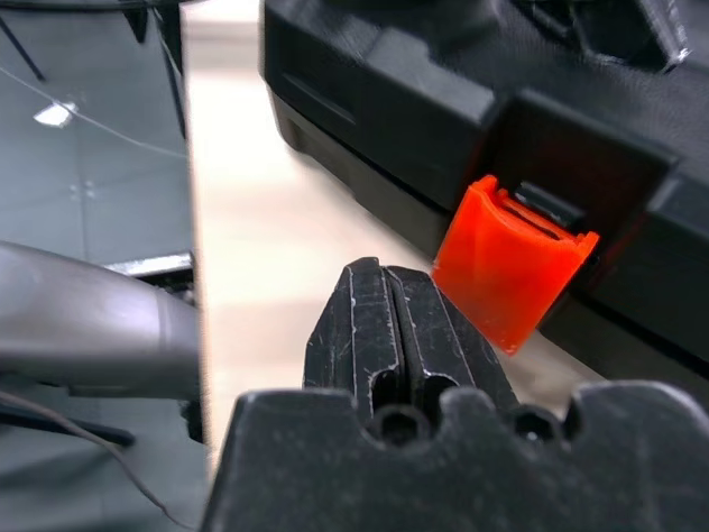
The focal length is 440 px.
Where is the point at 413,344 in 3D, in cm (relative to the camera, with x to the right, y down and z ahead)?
(0.9, 1.2, 6.6)

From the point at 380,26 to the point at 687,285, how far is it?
101 millimetres

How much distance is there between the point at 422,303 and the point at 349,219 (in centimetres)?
7.5

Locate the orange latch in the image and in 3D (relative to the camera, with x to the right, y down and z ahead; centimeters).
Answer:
[510,259], at (3.3, -0.1, 9.2)

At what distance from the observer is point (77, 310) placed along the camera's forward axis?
0.30m

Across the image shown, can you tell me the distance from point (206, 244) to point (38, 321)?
0.22 metres

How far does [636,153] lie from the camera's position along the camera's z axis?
0.09 metres

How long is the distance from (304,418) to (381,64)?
0.10 m

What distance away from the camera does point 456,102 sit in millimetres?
107

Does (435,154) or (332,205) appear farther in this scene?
(332,205)

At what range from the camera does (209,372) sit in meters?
0.11

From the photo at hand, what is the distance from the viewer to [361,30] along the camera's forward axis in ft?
0.41

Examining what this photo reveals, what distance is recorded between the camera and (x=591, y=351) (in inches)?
4.54

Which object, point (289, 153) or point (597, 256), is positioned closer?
point (597, 256)

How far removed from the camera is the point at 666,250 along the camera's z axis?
9.2cm

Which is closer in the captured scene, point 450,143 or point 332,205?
point 450,143

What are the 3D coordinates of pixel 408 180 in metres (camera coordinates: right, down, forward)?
(0.015, -0.024, 0.123)

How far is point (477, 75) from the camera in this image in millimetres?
110
